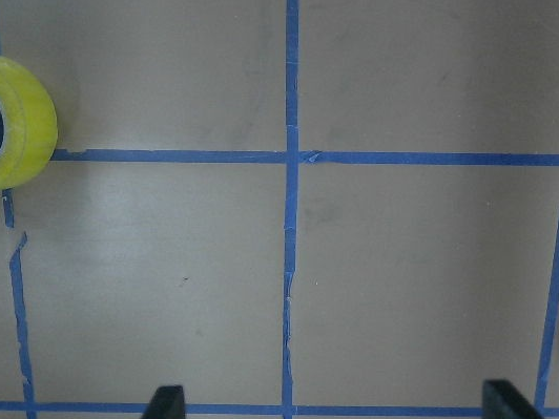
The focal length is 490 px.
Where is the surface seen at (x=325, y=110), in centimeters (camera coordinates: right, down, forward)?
(3.8, -8.2, 40.6)

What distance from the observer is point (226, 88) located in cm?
40.5

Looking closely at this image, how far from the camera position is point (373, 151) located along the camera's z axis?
0.41m

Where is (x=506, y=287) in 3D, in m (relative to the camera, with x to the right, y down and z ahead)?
(0.204, 0.070, 0.431)

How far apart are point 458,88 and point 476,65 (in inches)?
0.89

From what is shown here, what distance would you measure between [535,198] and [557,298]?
0.10 meters

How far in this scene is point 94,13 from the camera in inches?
15.64

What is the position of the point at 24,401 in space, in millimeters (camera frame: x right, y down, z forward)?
(-242, 183, 468)

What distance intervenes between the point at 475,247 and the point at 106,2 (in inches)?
14.52

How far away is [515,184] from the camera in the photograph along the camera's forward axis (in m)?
0.41

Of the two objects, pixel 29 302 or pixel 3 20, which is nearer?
pixel 3 20

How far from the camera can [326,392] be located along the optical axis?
0.46 m

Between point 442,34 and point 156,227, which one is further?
point 156,227

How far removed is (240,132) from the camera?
16.21 inches

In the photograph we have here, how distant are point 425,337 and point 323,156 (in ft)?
0.63

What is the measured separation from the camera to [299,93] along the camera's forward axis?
1.325 ft

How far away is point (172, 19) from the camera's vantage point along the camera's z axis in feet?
1.30

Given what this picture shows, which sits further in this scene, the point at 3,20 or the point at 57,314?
the point at 57,314

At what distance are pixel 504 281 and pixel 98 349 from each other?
14.77 inches

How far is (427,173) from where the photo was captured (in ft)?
1.36

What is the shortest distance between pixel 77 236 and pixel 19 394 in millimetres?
170
